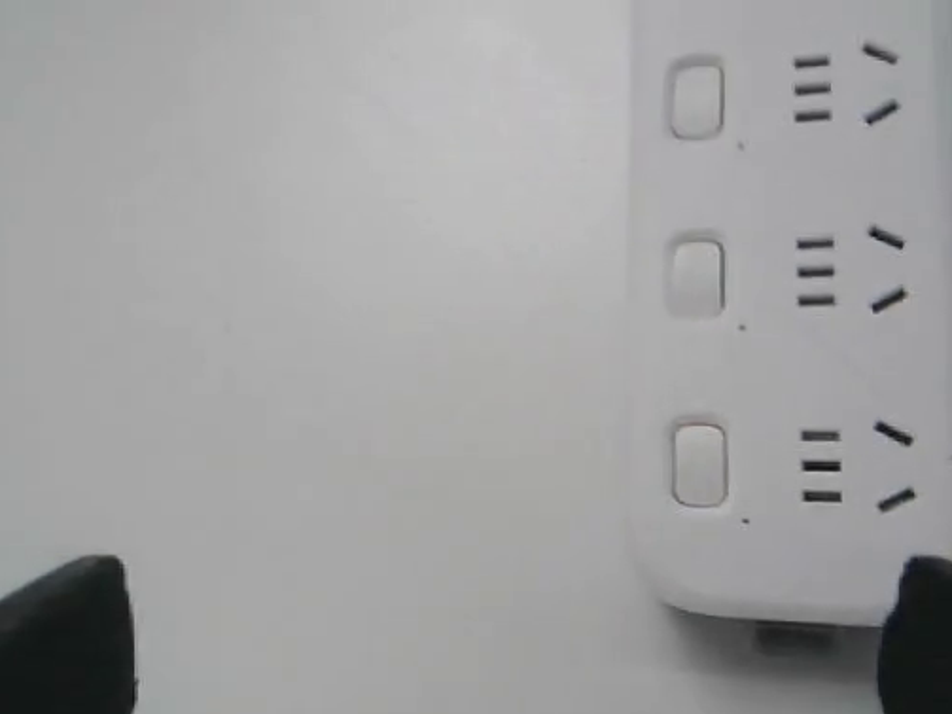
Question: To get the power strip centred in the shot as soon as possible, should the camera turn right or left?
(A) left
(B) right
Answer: B

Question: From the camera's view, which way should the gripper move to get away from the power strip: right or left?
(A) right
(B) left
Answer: B

